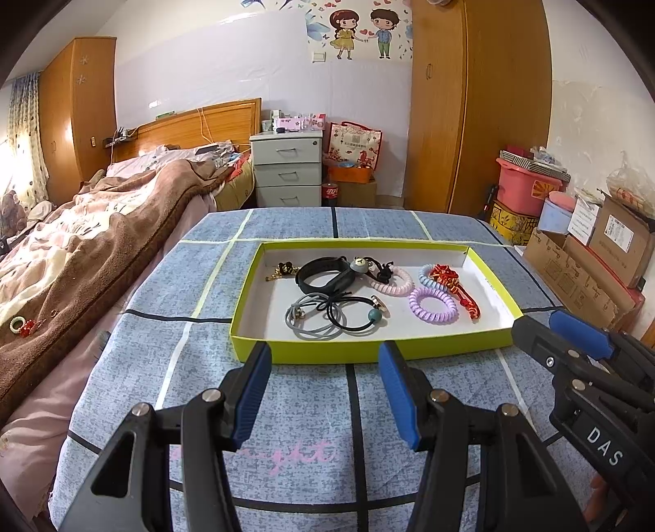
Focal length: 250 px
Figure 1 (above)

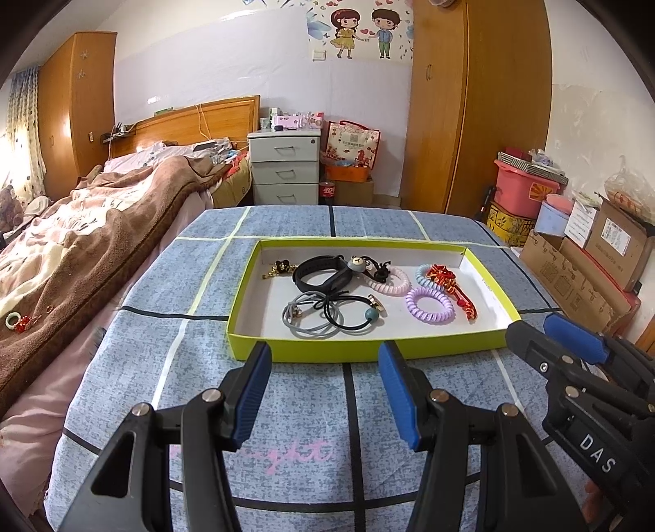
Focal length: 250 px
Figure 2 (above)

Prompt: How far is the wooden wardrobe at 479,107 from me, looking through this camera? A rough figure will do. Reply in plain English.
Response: About 732 mm from the camera.

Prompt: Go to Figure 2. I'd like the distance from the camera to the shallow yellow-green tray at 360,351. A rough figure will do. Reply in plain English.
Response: Its depth is about 188 mm.

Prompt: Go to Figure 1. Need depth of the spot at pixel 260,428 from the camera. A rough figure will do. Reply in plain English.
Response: Its depth is about 155 mm.

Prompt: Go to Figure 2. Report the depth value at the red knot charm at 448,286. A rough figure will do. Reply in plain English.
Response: 263 mm from the camera.

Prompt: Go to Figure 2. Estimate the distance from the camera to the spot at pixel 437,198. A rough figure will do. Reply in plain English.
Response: Depth: 1126 mm.

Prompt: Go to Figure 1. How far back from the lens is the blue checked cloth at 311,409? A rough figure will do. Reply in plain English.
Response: It's about 169 mm away.

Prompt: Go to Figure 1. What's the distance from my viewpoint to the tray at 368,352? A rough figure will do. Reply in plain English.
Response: About 188 mm.

